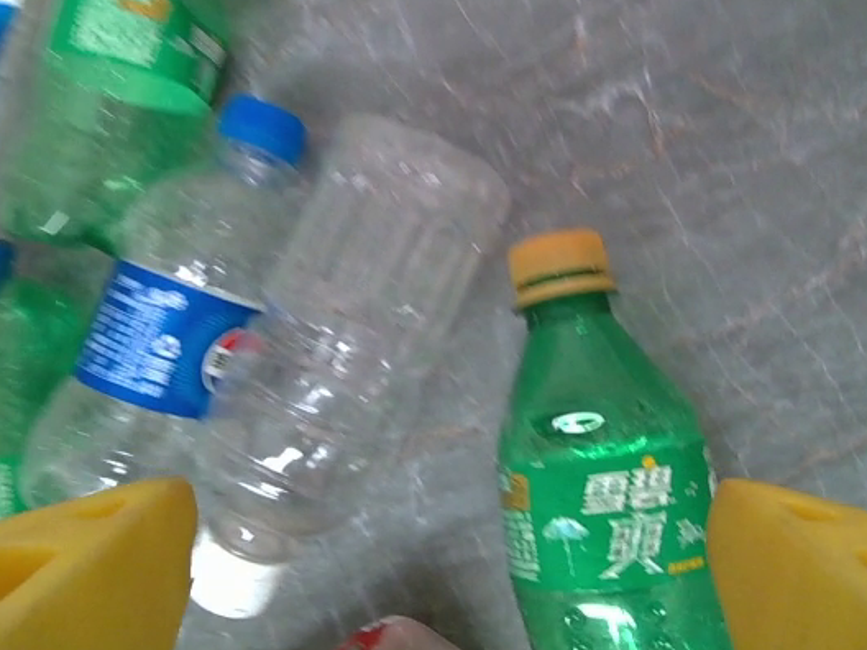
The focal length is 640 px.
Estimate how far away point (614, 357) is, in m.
0.174
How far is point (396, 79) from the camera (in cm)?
25.6
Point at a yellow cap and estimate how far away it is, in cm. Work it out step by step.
Location: (555, 265)
Endpoints: (512, 275), (607, 256)
Size in pixels = sqrt((607 - 512)**2 + (275 - 256)**2) = 97 px
Actual size ~ 2.8 cm
Depth = focal length * actual size / size in pixels = 640 * 2.8 / 97 = 18.5 cm
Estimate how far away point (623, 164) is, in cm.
22.6
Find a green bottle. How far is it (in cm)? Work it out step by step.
Location: (606, 480)
Endpoints: (500, 466), (704, 441)
Size in pixels = sqrt((704 - 500)**2 + (466 - 441)**2) = 206 px
Actual size ~ 5.3 cm
Depth = focal length * actual size / size in pixels = 640 * 5.3 / 206 = 16.5 cm
